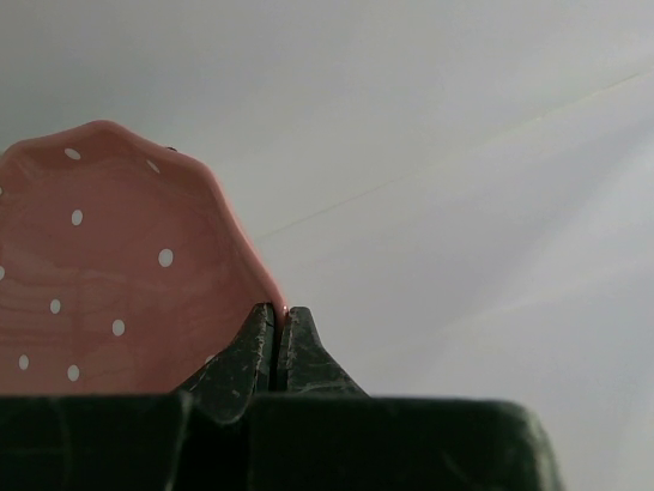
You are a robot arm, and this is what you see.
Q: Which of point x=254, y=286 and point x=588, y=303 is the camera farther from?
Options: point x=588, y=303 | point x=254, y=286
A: point x=588, y=303
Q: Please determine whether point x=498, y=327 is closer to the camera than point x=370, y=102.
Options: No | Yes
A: No
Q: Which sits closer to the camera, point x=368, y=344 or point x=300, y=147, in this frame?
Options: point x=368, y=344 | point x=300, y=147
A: point x=300, y=147
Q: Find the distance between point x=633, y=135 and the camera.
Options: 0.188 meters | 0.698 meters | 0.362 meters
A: 0.698 meters
